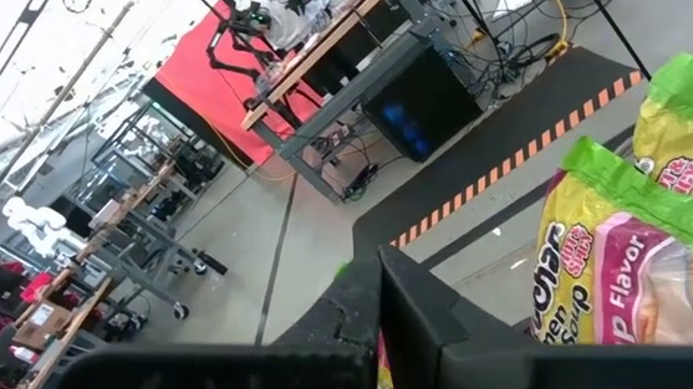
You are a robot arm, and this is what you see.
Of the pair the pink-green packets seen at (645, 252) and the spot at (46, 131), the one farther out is the spot at (46, 131).
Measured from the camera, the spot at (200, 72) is 4.44 m away.
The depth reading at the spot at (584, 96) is 1.73 m.
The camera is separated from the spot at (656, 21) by 1.77 m.
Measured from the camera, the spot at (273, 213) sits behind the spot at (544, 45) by 1.25 m.
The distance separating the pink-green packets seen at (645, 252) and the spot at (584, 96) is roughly 1.90 m.
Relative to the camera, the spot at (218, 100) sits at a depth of 4.59 m.
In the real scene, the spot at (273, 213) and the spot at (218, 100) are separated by 1.88 m, point to point.
